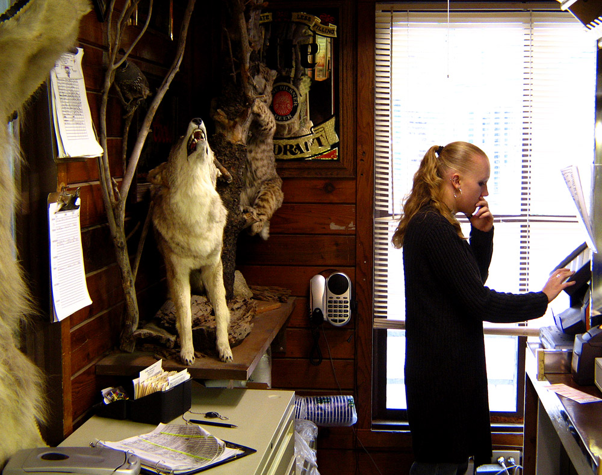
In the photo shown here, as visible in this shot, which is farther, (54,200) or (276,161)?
(276,161)

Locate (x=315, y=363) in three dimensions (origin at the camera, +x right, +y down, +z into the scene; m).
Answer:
(0.07, 0.64, 2.78)

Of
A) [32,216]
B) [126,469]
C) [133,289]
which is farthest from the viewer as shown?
[133,289]

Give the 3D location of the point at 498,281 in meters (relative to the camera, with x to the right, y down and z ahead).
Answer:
(0.97, 0.22, 2.70)

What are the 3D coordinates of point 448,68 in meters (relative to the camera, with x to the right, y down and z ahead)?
(0.71, -0.81, 2.65)

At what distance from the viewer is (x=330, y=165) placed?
8.92 feet

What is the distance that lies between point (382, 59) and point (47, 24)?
6.38 ft

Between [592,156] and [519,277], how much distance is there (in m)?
0.67

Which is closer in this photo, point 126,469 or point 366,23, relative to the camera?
point 126,469

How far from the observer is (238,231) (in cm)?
227

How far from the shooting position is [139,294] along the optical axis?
205cm

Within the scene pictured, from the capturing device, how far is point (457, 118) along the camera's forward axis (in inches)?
105

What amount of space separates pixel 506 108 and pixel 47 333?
2.21 metres

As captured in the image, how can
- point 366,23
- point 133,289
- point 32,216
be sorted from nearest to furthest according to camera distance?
point 32,216
point 133,289
point 366,23

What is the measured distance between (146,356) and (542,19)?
90.8 inches

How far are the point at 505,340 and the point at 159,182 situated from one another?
1.98 metres

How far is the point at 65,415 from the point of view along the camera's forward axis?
1.54m

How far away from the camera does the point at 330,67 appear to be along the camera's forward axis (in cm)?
268

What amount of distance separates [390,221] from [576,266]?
854mm

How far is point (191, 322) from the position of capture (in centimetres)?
179

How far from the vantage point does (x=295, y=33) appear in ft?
8.71

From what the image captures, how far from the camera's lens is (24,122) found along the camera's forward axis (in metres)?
1.39
